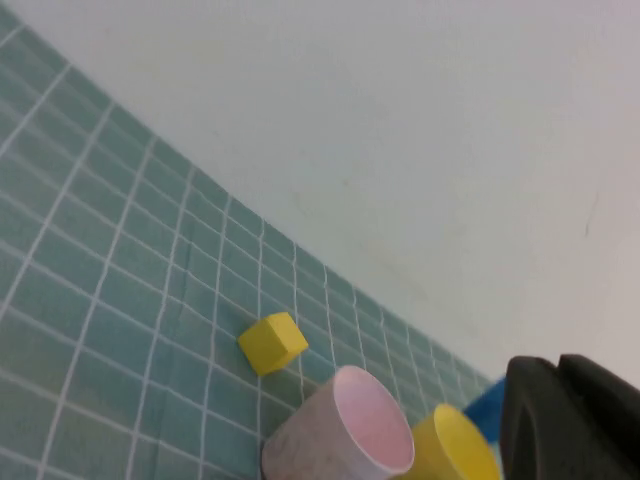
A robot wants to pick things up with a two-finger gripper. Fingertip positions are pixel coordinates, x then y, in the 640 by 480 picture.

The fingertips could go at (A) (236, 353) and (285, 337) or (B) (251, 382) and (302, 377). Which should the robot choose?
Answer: A

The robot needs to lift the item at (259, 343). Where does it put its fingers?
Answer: [[254, 317], [276, 382]]

